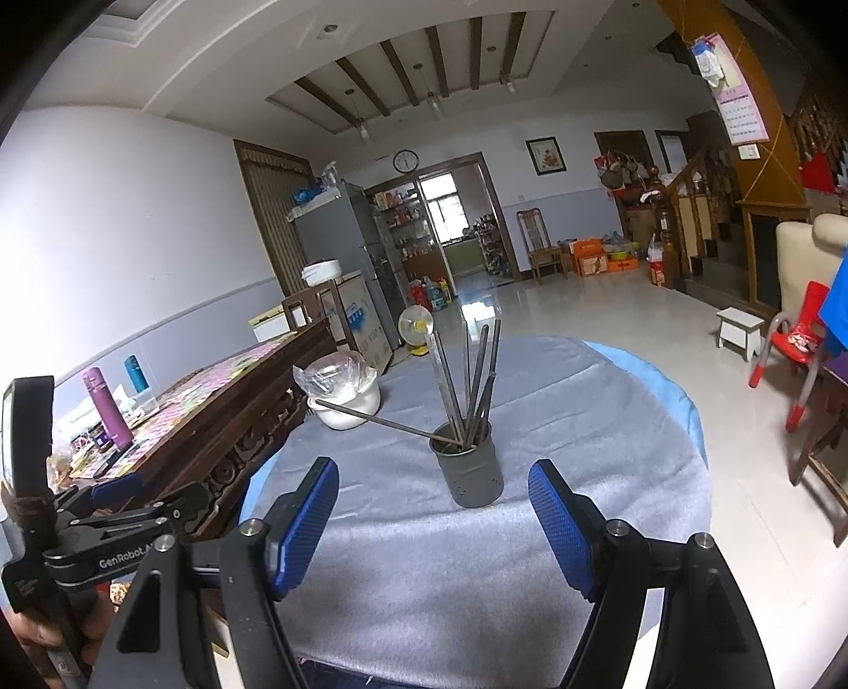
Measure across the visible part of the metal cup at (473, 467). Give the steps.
True size ≈ 6.9 cm
Edge pixels: (444, 476), (497, 460)
Size in pixels = √((497 - 444)² + (476 - 460)²) = 55 px
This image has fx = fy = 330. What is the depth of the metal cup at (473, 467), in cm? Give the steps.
Depth = focal length · true size / size in pixels = 330 · 6.9 / 55 = 41.4 cm
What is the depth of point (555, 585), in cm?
26.0
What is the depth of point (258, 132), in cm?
218.0
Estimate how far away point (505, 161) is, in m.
3.792
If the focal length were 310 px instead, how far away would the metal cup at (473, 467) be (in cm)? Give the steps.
Depth = focal length · true size / size in pixels = 310 · 6.9 / 55 = 38.9 cm
